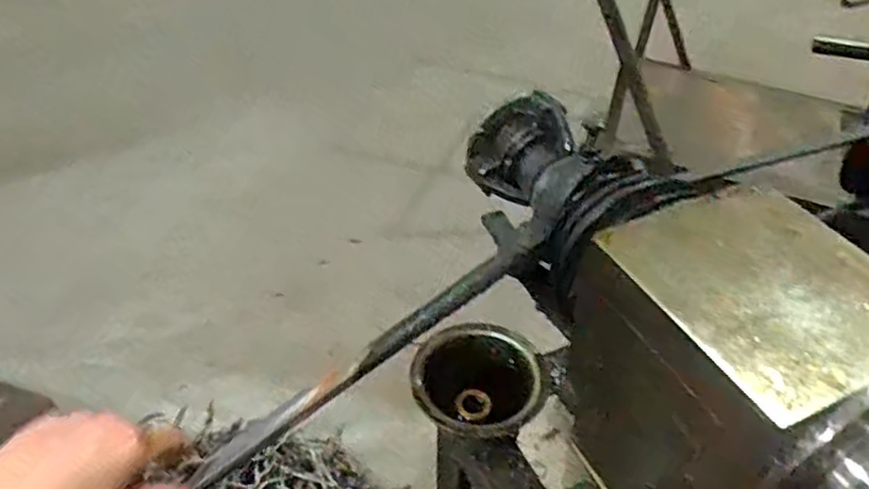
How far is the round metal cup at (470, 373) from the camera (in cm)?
71.3
